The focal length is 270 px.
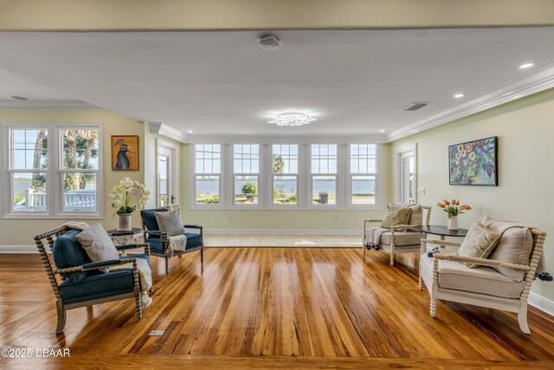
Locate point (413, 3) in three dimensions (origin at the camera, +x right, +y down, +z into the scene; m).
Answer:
(0.97, -1.29, 1.90)

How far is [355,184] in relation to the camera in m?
6.84

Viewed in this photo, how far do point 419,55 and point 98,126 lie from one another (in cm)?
507

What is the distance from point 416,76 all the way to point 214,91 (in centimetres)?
228

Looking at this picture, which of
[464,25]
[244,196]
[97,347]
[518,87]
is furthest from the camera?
[244,196]

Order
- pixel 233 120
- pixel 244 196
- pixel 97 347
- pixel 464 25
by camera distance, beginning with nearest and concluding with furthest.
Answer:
pixel 464 25 < pixel 97 347 < pixel 233 120 < pixel 244 196

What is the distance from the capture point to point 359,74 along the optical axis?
8.92 ft

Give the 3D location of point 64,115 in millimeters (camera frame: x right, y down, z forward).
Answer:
(-3802, -1239, 4773)

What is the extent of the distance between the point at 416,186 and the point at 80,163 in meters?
6.43

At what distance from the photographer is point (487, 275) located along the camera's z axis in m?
2.49

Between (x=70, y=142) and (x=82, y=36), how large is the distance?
3658 millimetres

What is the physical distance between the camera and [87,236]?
8.30ft

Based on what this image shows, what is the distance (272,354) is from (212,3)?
8.81ft

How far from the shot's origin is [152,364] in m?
2.01

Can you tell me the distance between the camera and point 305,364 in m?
2.00

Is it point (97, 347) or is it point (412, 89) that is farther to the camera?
point (412, 89)

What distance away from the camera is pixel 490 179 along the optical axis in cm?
351

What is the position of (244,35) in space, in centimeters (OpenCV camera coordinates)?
(-24, -111, 198)

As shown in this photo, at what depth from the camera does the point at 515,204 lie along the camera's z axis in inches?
124

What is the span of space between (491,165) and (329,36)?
9.71 ft

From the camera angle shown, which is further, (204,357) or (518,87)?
(518,87)

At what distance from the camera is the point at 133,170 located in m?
4.80

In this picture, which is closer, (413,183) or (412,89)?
(412,89)
